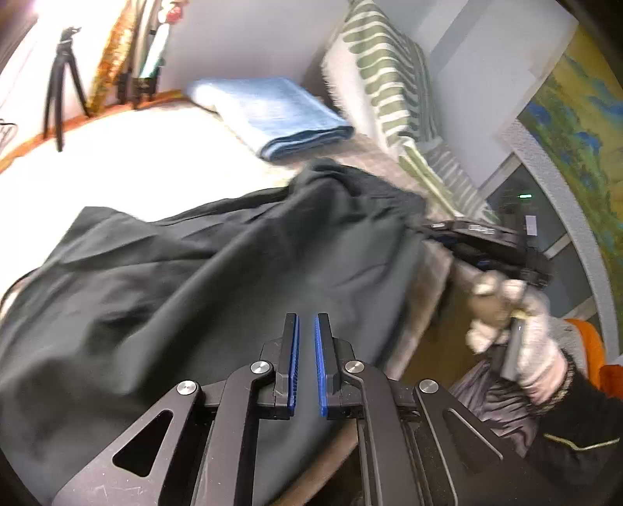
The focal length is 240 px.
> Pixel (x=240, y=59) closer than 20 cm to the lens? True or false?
false
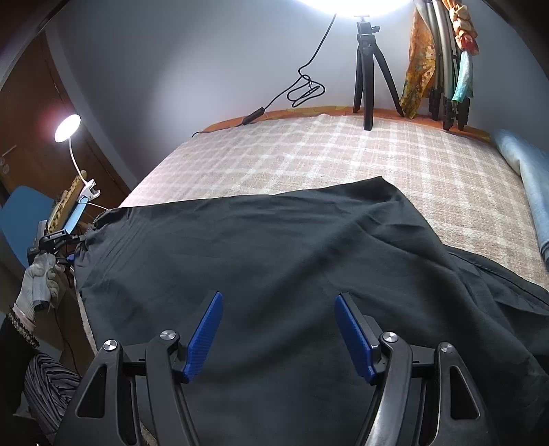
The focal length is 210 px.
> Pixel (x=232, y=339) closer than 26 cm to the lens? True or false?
true
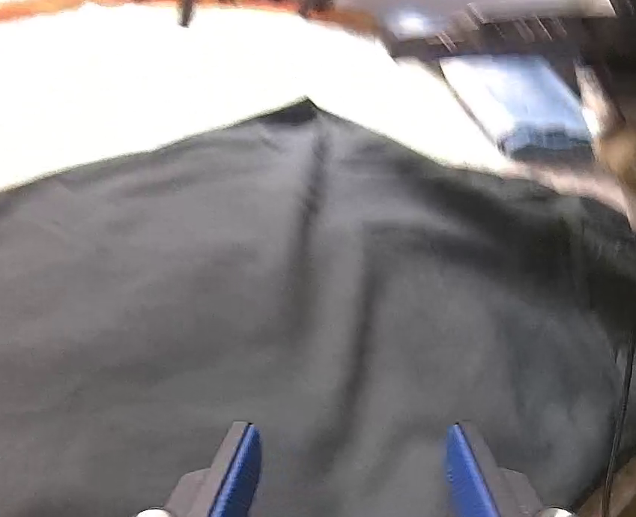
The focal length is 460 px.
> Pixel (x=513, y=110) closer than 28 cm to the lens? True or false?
false
